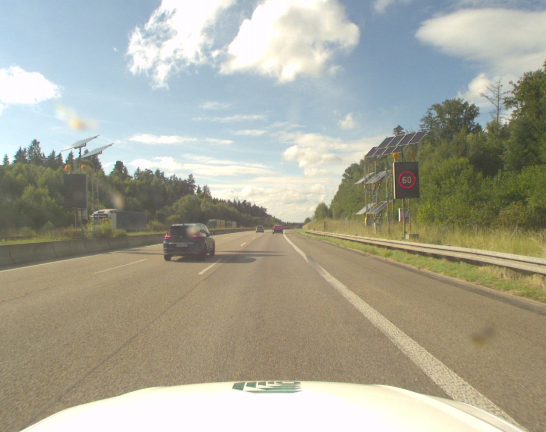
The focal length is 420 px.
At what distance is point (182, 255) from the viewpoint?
16.2 m

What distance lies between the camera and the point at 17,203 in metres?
76.3

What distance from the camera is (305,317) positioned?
267 inches

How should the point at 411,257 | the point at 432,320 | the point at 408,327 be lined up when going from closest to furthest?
1. the point at 408,327
2. the point at 432,320
3. the point at 411,257

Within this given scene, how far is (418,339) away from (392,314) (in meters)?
1.32

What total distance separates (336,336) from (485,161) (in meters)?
64.1

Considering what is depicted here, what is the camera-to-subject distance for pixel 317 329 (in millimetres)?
6184

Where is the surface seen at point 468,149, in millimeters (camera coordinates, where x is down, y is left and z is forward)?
(-9901, -29524, 64335)

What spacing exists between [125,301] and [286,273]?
6092 mm

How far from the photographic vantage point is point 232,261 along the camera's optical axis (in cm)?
1777

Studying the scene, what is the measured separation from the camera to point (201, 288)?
10121 millimetres

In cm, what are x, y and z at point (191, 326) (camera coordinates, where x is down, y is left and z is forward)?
(168, 127, 639)

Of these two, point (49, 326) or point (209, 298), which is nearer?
point (49, 326)

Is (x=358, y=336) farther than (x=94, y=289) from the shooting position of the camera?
No

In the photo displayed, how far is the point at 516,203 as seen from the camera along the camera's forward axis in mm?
32750

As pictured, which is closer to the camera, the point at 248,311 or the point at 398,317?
the point at 398,317

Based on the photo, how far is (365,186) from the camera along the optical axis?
34095 mm

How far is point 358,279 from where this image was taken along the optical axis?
38.2ft

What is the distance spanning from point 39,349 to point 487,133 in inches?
3090

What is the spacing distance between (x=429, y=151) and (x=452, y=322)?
78.1m

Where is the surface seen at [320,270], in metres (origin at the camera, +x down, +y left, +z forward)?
(1.82, -1.58, 14.11)

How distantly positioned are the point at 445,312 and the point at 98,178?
2599 cm

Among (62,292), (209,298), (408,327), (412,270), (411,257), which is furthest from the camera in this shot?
(411,257)
